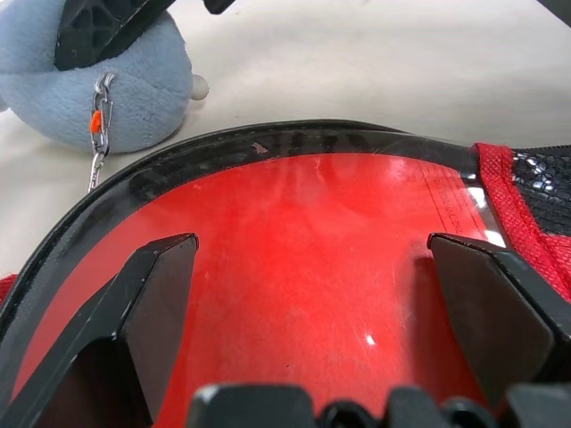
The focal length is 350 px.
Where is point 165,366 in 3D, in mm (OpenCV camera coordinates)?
(-25, 32, 74)

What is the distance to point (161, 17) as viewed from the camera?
15.1cm

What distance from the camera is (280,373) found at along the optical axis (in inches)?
3.69

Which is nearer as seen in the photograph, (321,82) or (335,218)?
(335,218)

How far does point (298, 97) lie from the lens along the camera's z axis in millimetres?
210

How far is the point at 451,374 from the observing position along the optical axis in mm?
87

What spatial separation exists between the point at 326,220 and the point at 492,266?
0.059m

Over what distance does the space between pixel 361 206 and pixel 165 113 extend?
10.5cm

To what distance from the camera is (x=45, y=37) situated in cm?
14.1

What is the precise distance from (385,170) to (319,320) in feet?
0.219

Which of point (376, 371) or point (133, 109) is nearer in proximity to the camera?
point (376, 371)

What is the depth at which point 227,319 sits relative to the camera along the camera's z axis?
103 millimetres

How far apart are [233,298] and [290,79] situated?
0.544ft

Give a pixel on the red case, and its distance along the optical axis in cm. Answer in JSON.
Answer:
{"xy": [313, 267], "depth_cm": 11.0}

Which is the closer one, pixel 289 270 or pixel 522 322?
pixel 522 322

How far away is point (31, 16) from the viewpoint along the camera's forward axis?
0.450 ft

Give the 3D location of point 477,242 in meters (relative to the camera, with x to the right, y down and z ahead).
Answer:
(0.049, 0.007, 0.089)

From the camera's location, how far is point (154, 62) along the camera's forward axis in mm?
156
